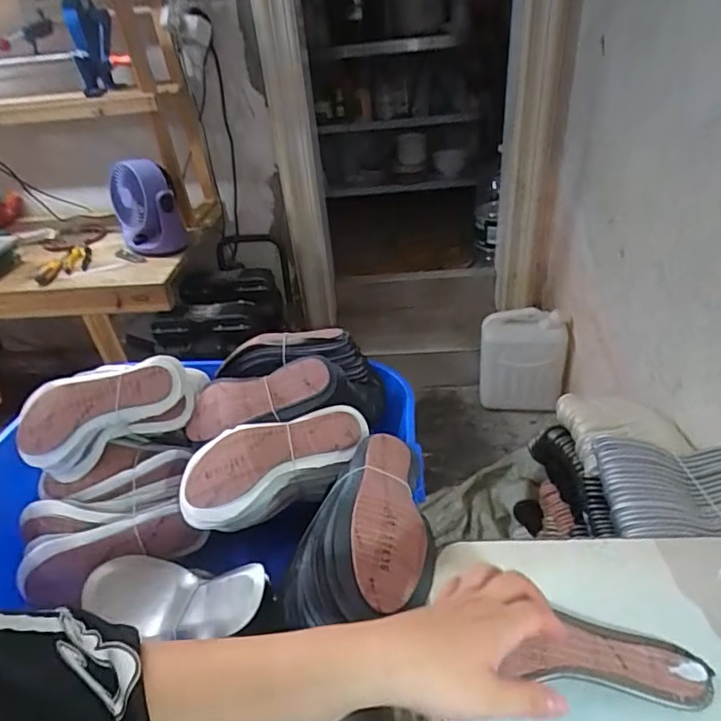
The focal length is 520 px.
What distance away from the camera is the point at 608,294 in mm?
1263

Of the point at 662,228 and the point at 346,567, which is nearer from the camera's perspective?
the point at 346,567

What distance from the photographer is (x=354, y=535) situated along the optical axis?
506 millimetres

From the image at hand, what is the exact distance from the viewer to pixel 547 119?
129.0 cm

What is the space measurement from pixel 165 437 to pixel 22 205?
4.100ft

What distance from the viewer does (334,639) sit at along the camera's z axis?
353 mm

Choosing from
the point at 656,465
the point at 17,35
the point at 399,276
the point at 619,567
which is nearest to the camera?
the point at 619,567

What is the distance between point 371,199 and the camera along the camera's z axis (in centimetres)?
253.8

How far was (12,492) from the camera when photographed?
0.717 meters

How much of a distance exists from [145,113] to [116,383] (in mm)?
980

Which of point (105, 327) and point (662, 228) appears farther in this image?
point (105, 327)

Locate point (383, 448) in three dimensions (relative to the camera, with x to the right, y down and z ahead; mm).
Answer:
(29, 107, 639)

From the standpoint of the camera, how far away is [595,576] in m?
0.498

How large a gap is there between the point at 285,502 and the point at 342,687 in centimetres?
38.6

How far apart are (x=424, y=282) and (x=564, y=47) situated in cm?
95.3

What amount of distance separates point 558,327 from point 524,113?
594mm

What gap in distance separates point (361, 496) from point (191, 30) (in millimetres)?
1345

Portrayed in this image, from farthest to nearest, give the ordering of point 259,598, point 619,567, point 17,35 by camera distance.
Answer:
point 17,35 → point 259,598 → point 619,567

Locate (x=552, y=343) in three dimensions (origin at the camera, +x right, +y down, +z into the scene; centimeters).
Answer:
(57.5, -5.0, 157.2)

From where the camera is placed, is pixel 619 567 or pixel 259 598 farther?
pixel 259 598

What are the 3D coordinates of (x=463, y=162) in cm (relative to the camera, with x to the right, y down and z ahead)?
(45.1, -86.6, 228.6)

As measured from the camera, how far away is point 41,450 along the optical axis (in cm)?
72.2

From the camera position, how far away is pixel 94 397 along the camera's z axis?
27.87 inches
